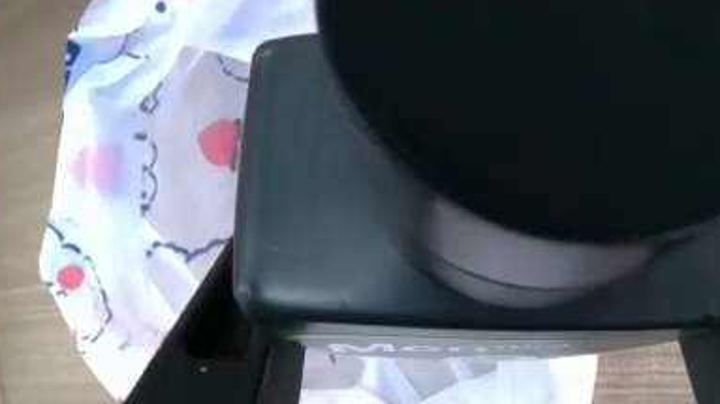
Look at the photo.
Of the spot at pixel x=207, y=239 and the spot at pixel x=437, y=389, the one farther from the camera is the spot at pixel x=207, y=239.
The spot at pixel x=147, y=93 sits 13.2 inches from the camera.
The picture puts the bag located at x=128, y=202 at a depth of 13.0 inches.
